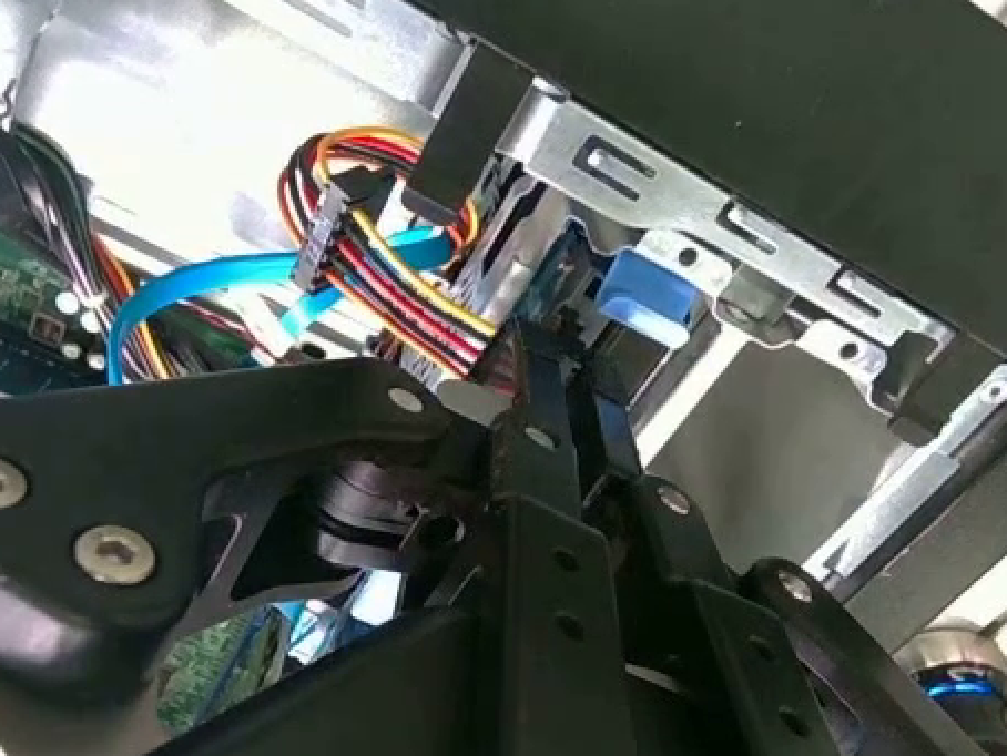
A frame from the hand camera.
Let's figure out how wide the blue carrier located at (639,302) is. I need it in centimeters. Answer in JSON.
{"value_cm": 1.2}
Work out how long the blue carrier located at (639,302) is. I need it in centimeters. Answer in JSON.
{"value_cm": 1.8}
